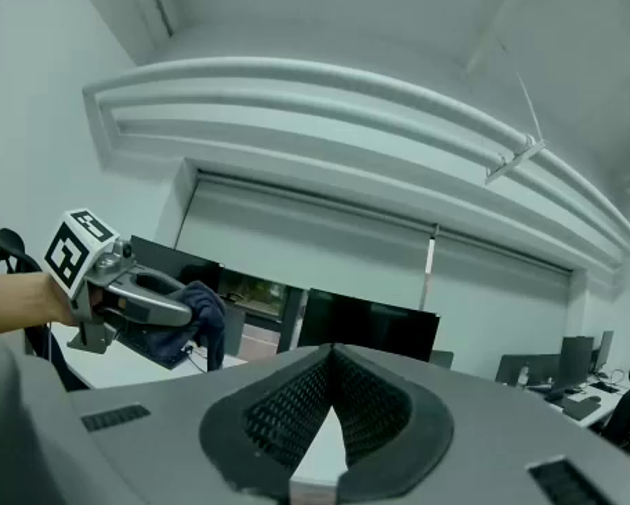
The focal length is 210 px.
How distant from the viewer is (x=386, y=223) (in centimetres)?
138.5

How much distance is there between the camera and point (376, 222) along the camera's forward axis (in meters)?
1.388

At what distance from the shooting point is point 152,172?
4.088 feet

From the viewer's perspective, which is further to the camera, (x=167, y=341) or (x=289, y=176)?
(x=289, y=176)

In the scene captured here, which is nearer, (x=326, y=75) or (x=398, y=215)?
(x=326, y=75)

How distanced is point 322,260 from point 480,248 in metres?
1.229

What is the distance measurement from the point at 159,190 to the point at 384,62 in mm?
1972

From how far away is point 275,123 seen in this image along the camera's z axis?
111.4cm

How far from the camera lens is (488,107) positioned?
49.51 inches

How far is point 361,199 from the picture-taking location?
1293mm

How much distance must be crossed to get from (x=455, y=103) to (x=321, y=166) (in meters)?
0.801

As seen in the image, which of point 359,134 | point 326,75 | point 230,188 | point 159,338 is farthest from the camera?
point 230,188

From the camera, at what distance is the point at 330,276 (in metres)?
1.345

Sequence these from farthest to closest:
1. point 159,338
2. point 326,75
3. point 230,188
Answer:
1. point 230,188
2. point 326,75
3. point 159,338

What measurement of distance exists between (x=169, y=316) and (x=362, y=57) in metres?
2.039

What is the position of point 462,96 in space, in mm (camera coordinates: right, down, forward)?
(1235, -1339, 1259)

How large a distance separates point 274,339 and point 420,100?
1.569m

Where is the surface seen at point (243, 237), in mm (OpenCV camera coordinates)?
(-486, -101, 1395)

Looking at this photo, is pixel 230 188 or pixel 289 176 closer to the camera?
pixel 289 176

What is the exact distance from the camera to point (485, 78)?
1.166 meters

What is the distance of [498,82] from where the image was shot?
3.748ft

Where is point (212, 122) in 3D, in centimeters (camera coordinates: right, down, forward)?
(-67.5, -82.1, 114.3)

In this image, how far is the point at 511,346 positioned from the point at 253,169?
7.848ft
